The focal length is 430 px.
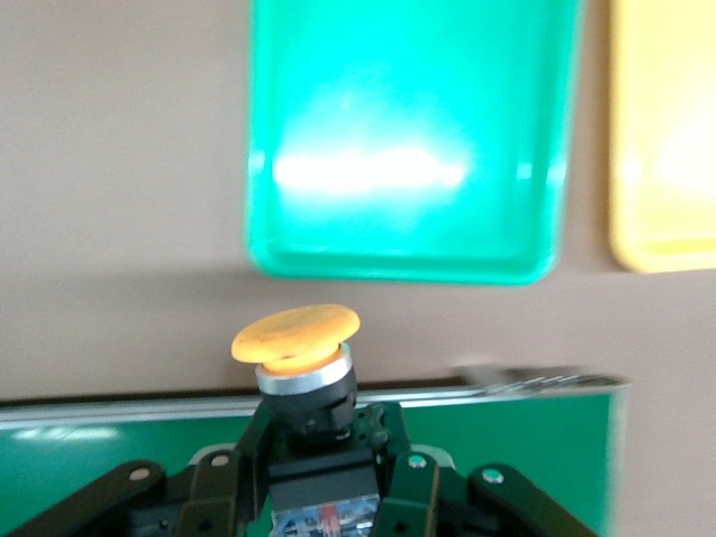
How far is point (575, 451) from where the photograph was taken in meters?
0.335

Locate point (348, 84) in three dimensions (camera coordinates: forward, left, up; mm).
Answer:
(349, 10, 150)

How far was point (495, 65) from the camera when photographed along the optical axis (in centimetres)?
35.9

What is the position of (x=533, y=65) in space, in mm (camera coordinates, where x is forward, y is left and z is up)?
(361, -145, 172)

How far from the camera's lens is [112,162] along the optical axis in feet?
1.111

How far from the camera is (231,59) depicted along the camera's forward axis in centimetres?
33.8

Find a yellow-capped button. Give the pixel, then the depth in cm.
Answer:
(297, 335), 13.5 cm

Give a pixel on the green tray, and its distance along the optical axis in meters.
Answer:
(403, 145), 0.360 meters

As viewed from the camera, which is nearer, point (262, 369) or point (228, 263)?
point (262, 369)

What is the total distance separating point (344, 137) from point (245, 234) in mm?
113

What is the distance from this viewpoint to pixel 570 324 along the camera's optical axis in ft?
1.290

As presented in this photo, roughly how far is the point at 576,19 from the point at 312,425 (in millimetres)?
372

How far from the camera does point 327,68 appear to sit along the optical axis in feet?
1.136

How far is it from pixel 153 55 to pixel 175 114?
47 millimetres

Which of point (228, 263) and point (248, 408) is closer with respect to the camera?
point (248, 408)

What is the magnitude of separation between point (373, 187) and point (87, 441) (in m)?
0.279

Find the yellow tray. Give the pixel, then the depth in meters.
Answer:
[666,145], 0.380 meters

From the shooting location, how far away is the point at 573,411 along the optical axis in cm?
33.0

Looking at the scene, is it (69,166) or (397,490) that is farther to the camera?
(69,166)

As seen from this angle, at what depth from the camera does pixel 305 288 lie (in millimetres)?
366
